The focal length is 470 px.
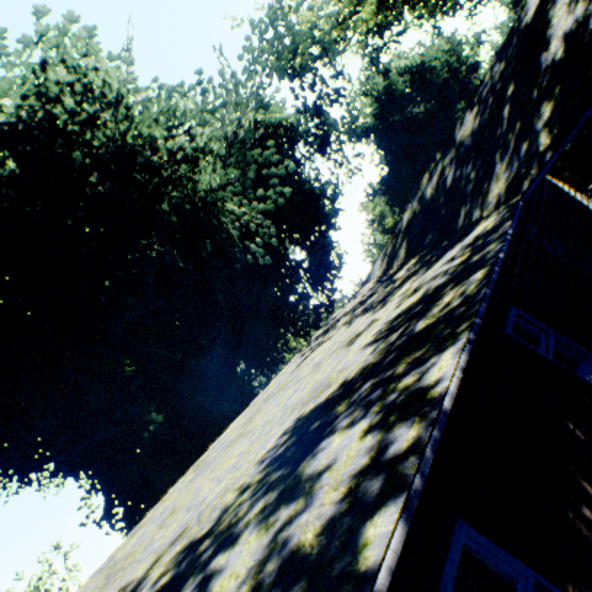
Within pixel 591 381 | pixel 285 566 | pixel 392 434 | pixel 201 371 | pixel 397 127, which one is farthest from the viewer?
pixel 397 127

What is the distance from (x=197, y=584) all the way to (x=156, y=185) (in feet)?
47.9

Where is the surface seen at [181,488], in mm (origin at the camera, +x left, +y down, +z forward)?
(2103, 3533, 8094)

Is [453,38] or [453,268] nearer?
[453,268]

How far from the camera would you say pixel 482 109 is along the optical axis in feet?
41.2

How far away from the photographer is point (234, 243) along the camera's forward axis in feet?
53.1

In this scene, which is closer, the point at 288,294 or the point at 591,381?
the point at 591,381

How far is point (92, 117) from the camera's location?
14878 millimetres

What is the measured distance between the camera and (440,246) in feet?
35.6

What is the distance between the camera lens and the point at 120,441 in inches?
770

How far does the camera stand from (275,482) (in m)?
4.43

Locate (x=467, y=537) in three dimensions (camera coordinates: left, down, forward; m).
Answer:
(-1.58, 2.23, 4.17)

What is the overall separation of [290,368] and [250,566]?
849 centimetres

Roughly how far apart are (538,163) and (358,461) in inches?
290

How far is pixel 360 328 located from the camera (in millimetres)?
9068

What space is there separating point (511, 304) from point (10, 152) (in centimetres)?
1469

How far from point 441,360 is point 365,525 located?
6.33 feet

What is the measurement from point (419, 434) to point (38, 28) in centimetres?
1618

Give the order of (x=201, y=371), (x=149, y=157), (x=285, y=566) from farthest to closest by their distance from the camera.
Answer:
(x=201, y=371) → (x=149, y=157) → (x=285, y=566)

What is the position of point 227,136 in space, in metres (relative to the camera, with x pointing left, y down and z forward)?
(3.09, -6.99, 21.43)

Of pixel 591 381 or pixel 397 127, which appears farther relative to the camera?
pixel 397 127

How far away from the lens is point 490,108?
1201 centimetres

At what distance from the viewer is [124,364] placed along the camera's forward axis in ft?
70.5
